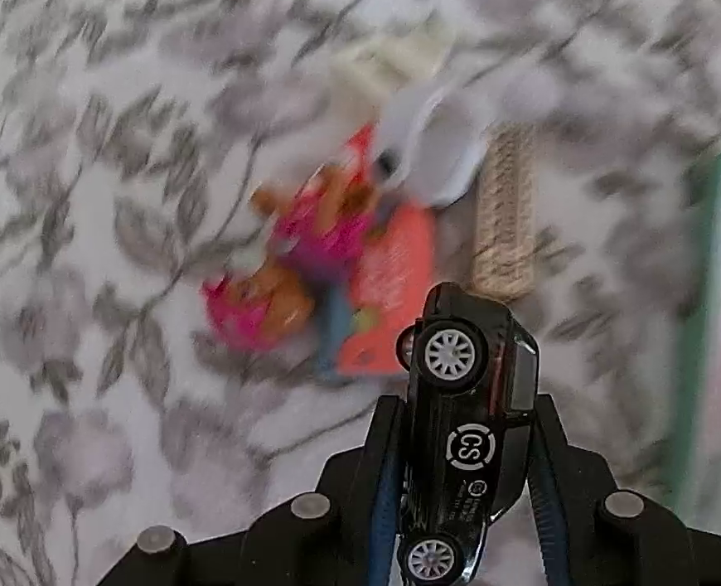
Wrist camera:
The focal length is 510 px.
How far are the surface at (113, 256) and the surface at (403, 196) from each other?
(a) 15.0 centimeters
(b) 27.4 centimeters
a
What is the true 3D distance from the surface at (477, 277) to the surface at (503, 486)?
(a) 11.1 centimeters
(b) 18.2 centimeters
a
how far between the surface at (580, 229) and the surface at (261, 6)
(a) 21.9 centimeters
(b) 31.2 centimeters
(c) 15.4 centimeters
a
